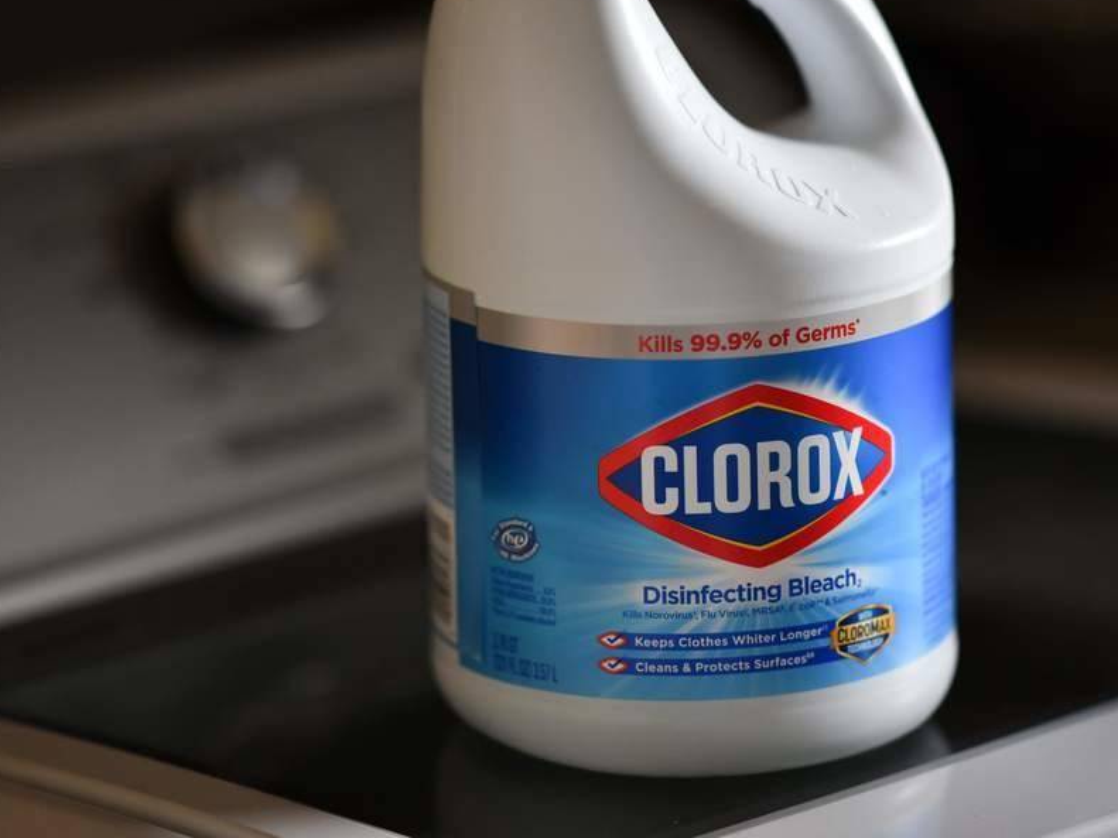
- real distance the white plastic bottle at pixel x=674, y=337 to the bottle label at pixel x=691, y=498: 52 mm
